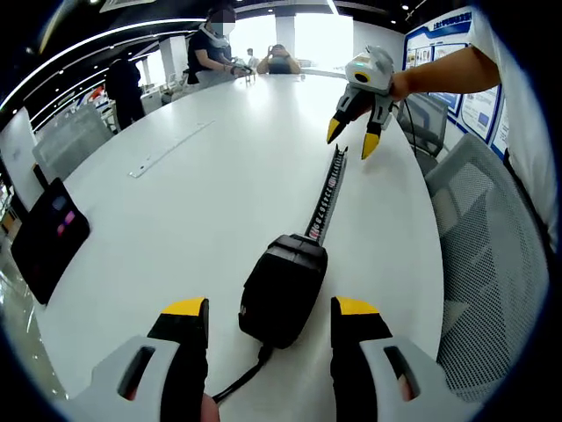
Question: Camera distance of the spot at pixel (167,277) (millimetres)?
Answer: Relative to the camera, the spot at pixel (167,277) sits at a depth of 189 millimetres.

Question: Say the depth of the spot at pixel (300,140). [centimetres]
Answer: The z-distance from the camera to the spot at pixel (300,140) is 39.8 centimetres.

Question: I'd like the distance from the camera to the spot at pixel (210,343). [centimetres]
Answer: In camera coordinates, the spot at pixel (210,343) has a depth of 14.2 centimetres.

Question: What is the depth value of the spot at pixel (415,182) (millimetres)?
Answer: Along the camera's viewing axis, the spot at pixel (415,182) is 298 millimetres out.

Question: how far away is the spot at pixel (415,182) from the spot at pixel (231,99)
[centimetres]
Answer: The direct distance between the spot at pixel (231,99) and the spot at pixel (415,182) works out to 79.7 centimetres.

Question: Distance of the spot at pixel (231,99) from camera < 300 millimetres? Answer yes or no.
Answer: No.

